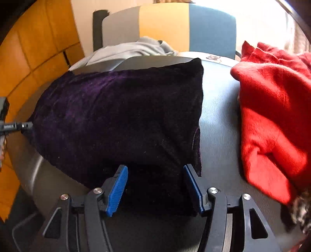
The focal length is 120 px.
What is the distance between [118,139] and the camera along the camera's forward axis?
0.505 ft

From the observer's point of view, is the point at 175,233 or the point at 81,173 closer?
the point at 175,233

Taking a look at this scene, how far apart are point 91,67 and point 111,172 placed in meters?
0.531

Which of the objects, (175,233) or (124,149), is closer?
(175,233)

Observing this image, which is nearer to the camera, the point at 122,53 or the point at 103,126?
the point at 103,126

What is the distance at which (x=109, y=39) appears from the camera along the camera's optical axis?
78.8cm

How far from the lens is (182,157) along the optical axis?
134mm

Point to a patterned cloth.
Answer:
(301, 209)

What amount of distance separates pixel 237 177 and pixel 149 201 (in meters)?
0.116

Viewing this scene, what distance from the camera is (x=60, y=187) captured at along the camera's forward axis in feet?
0.430

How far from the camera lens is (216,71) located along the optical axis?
0.309 m

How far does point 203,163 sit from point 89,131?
0.573ft

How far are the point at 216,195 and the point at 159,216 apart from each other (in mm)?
73

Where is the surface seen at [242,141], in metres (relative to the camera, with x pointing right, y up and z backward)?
(0.130, -0.010, -0.144)

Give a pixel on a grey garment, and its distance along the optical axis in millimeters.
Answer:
(132,50), 634 millimeters

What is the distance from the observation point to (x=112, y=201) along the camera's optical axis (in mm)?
70

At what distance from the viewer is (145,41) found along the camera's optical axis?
681 mm

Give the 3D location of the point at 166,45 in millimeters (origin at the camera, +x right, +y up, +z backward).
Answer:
(78, 656, -681)

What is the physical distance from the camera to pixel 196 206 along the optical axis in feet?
0.226

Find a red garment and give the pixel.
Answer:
[272,116]
